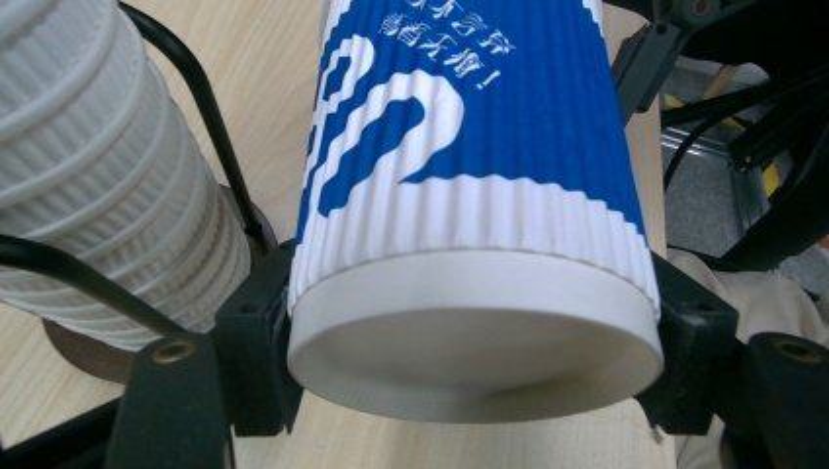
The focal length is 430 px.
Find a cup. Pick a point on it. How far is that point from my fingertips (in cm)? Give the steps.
Where the fingertips would meet: at (451, 262), depth ~ 11.4 cm
Cup: at (470, 196), depth ~ 5.6 cm
Forward = object depth - fingertip depth = 5.6 - 11.4 = -5.8 cm
Right of the fingertips ~ -0.2 cm
Down from the fingertips ~ -1.2 cm
Distance = sqrt(forward**2 + right**2 + down**2) = sqrt((-5.8)**2 + (-0.2)**2 + (-1.2)**2) = 5.9 cm
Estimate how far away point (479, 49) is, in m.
0.065
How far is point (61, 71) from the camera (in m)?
0.084
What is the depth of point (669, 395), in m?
0.069
